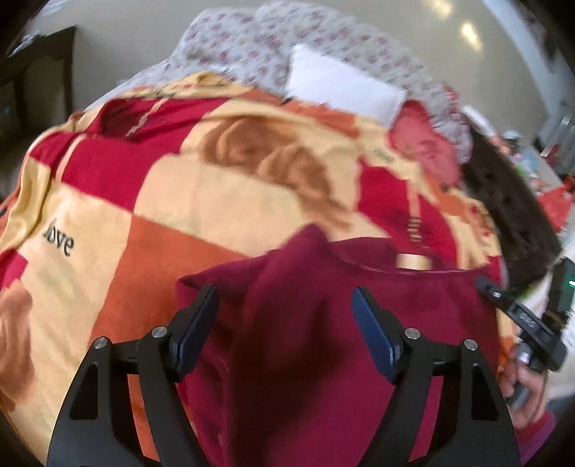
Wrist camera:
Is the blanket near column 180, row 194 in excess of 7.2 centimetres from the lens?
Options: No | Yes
Yes
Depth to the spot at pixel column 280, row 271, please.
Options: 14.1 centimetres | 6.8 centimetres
14.1 centimetres
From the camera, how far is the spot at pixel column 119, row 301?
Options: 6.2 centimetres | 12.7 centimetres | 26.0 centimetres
12.7 centimetres
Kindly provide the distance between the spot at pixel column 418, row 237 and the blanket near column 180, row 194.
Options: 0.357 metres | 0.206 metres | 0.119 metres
0.357 metres
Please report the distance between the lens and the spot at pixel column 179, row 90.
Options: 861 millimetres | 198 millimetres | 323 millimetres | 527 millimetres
323 millimetres
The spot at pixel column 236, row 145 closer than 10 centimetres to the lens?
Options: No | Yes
No
